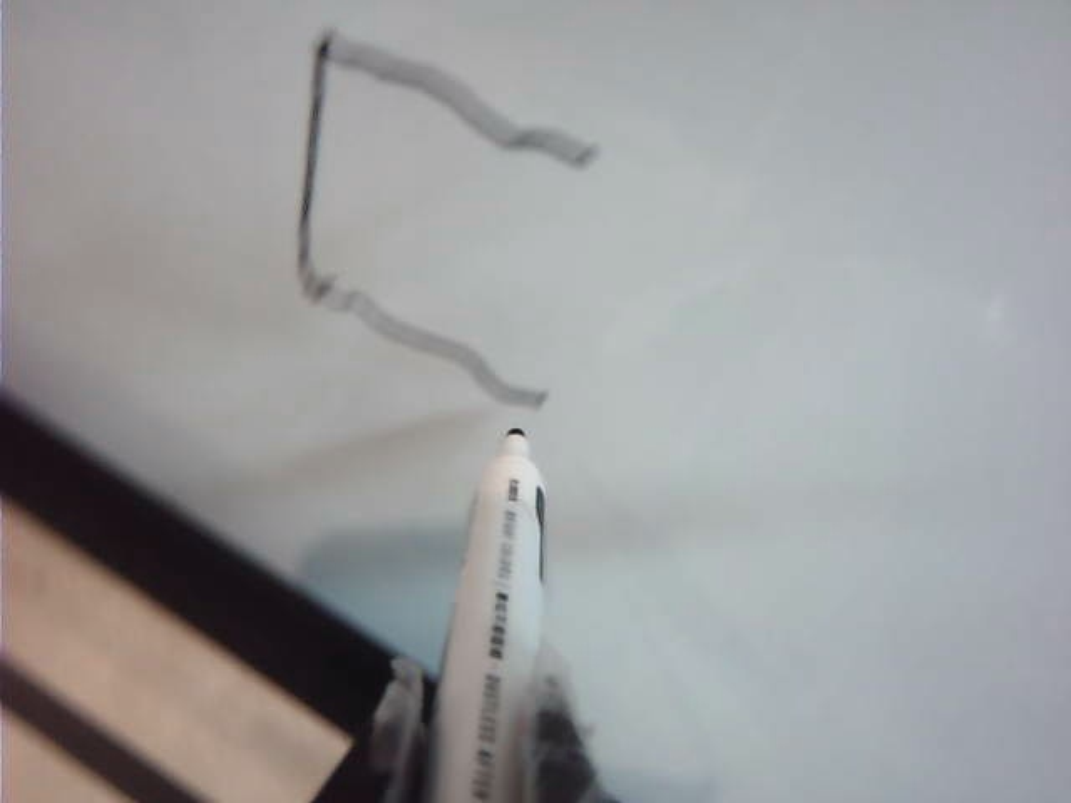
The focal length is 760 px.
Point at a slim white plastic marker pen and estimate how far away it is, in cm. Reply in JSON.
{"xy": [492, 643], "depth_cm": 10.4}
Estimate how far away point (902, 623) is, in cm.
18.2
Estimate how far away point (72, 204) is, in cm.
25.2
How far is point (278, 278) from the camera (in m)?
0.22
